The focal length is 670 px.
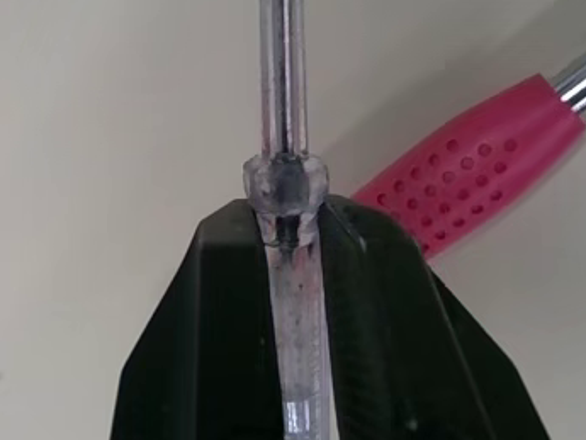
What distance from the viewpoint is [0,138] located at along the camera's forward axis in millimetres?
170

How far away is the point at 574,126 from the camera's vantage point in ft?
0.436

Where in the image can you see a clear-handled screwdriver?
(272, 31)

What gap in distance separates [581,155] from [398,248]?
8.1cm

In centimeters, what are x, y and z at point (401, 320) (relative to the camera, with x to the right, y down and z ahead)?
(1.1, 1.0, 7.1)

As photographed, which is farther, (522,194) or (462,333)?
(522,194)

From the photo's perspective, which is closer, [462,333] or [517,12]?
[462,333]

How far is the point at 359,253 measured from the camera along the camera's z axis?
0.080 metres

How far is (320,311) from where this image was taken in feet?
0.336

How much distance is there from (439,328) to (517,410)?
0.40 inches

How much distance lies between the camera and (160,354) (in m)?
0.071

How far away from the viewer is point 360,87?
0.149 metres

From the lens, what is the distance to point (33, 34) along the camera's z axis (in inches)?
6.20

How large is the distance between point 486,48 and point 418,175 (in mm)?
30

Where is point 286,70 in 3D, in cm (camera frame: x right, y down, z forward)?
(-0.1, -2.2, 9.8)

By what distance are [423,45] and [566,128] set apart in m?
0.033

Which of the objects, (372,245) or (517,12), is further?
(517,12)

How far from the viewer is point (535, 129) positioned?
13.4cm
